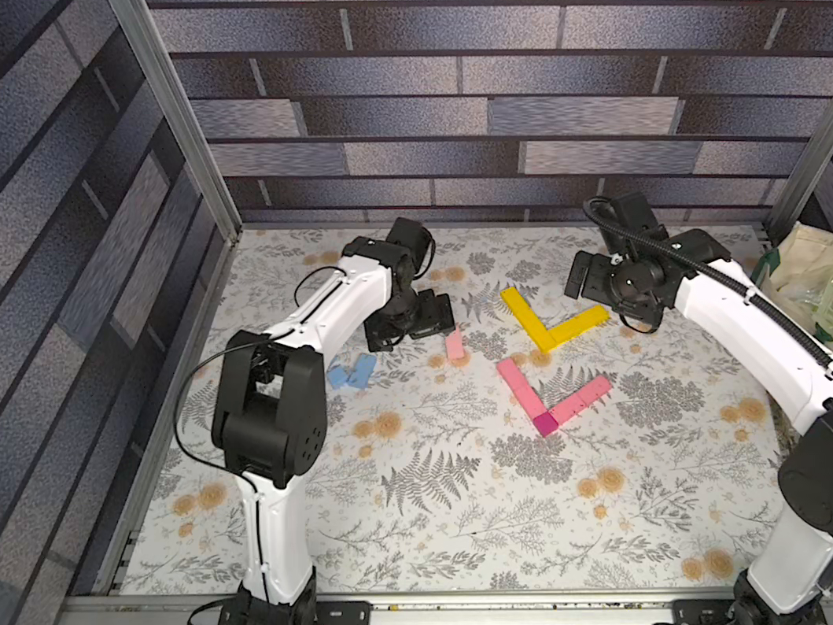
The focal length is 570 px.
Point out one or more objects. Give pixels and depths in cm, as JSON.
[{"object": "pink block three", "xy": [532, 401], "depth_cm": 96.8}, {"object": "pink block five", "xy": [507, 368], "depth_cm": 101.5}, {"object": "pink block one", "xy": [602, 383], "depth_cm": 98.8}, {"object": "yellow block upright", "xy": [543, 338], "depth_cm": 105.3}, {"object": "pink block two", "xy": [563, 410], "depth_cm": 95.2}, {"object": "magenta small cube", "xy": [546, 423], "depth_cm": 94.3}]
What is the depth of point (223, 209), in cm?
120.7
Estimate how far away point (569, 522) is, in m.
0.849
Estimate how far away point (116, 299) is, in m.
0.881
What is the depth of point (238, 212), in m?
1.253
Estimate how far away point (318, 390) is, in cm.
54.1
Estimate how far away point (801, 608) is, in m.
0.638
